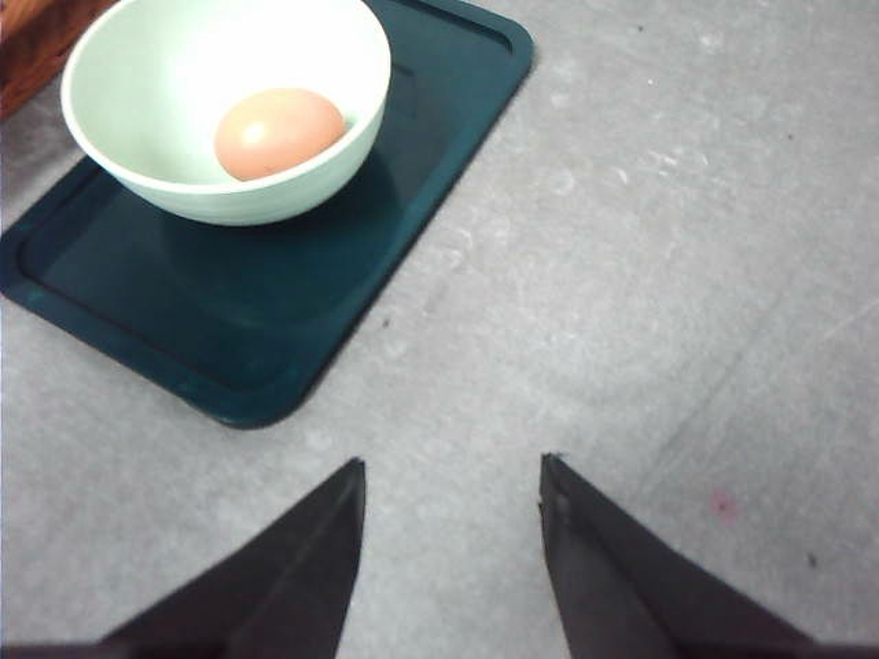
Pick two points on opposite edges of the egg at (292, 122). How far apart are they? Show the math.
Real size: about 5.8 cm
Opposite edges: (216, 155), (334, 104)
Size in the image = sqrt((334 - 216)^2 + (155 - 104)^2) = 129 px
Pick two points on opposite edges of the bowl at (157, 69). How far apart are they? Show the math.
Real size: about 12.2 cm
Opposite edges: (63, 112), (382, 112)
Size in the image = 382 - 63 = 319 px
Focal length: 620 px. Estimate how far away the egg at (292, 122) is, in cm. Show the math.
Depth = focal length * real size / size in the image = 620 * 5.8 / 129 = 27.9 cm
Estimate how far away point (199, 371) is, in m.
0.262
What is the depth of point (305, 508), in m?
0.101
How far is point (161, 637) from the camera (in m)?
0.068
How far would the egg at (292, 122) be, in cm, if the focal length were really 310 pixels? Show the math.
Depth = focal length * real size / size in the image = 310 * 5.8 / 129 = 13.9 cm
